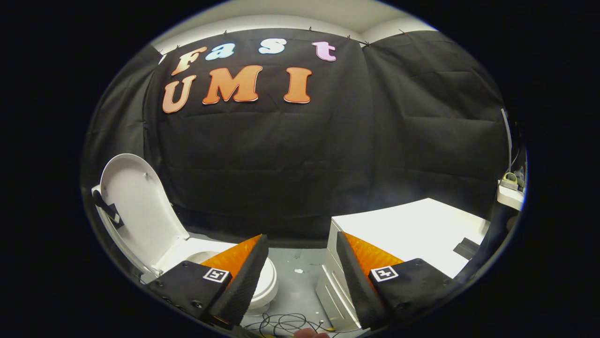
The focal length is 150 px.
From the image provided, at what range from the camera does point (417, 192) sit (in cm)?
87.6

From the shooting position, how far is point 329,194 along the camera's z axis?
112.5cm

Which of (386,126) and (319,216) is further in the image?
(319,216)

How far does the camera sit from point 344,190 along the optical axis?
3.692ft

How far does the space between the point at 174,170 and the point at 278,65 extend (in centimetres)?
119.6

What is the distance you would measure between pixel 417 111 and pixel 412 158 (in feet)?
1.308

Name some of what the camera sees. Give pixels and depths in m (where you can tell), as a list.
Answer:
- toilet [267,283]: 0.362 m
- cloth-covered wall [290,159]: 1.016 m
- white cabinet [412,230]
- small white shelf [510,195]

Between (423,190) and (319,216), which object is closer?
(423,190)

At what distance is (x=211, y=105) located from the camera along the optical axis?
81.6 centimetres

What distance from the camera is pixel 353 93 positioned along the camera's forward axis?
92.3 centimetres

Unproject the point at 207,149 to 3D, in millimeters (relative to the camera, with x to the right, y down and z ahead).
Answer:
(-669, -204, 908)

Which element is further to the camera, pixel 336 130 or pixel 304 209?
pixel 304 209

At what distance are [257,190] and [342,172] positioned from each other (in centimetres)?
62.6

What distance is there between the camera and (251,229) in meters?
1.140

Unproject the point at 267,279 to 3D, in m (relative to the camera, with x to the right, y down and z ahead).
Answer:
(-0.119, 0.388, 0.380)

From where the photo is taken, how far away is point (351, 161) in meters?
1.061

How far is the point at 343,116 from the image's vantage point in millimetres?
967

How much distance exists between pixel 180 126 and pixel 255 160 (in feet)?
2.308
